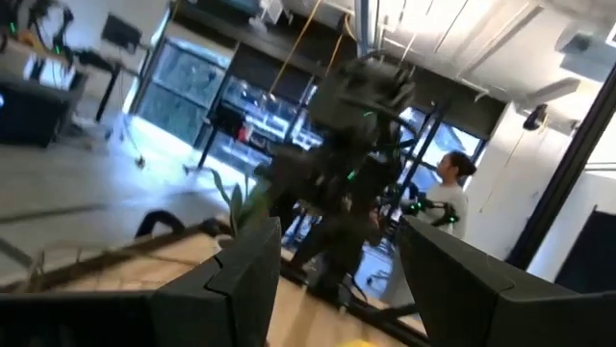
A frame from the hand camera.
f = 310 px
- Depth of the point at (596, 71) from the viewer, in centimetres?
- ~293.9 cm.
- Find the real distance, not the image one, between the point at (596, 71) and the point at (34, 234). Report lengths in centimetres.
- ~461.4 cm.
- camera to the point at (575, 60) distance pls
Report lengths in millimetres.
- ~2923 mm.
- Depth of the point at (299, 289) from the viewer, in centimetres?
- ~76.5 cm.
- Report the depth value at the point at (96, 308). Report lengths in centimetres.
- ~3.6 cm.
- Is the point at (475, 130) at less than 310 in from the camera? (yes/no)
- Yes.
